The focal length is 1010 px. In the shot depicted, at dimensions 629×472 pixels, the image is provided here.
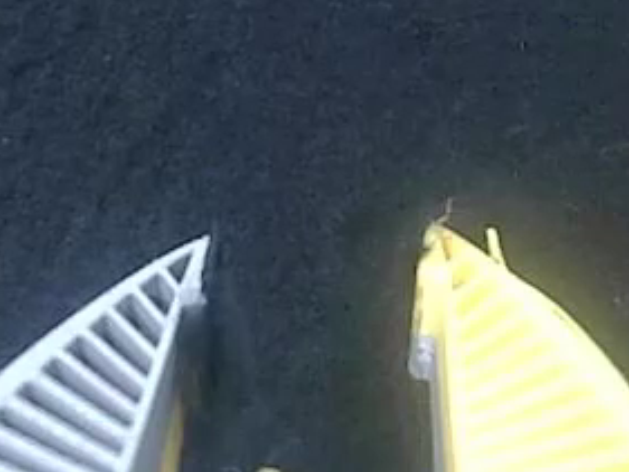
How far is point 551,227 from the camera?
0.612ft

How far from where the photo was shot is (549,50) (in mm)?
207

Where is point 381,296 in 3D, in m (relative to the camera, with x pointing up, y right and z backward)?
(-0.011, 0.012, -0.179)

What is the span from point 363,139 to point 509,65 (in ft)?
0.119

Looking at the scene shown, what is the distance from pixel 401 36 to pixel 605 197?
0.176 feet

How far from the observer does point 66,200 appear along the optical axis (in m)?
0.185

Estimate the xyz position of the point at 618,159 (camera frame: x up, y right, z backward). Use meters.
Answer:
(0.015, 0.059, -0.194)

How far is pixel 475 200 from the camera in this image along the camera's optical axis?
0.188 metres

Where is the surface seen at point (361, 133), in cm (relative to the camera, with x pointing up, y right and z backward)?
(2.0, 0.9, -19.5)

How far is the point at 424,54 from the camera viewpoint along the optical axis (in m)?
0.205

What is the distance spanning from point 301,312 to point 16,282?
49 mm

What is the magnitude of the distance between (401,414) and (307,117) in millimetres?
61

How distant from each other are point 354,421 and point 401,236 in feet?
0.120

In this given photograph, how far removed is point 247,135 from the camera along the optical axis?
0.194 meters

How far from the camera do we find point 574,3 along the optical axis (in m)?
0.215

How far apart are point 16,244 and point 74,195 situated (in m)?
0.013

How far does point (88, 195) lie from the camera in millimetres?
186

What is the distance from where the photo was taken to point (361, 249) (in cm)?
18.3
